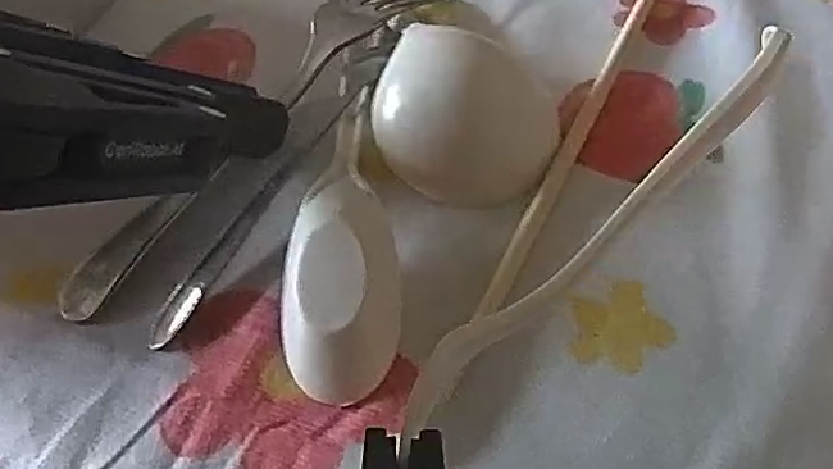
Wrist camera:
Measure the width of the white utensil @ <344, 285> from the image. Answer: approximately 1.1 inches
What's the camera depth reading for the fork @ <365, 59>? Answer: approximately 9.8 inches
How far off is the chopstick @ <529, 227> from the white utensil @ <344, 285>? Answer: approximately 2.1 inches
